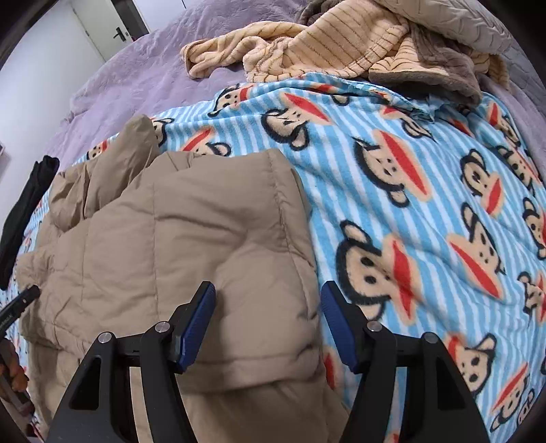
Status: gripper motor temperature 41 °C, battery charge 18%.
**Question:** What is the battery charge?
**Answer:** The battery charge is 18%.

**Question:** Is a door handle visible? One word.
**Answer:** Yes

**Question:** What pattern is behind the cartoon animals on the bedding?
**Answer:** Blue and white stripes

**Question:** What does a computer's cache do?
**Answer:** A cache keeps frequently used data close at hand so it can be accessed faster.

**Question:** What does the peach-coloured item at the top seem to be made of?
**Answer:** Knitted yarn

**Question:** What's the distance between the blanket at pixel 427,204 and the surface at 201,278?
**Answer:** About 18.2 cm.

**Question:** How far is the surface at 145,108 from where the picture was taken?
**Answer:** About 34.2 cm.

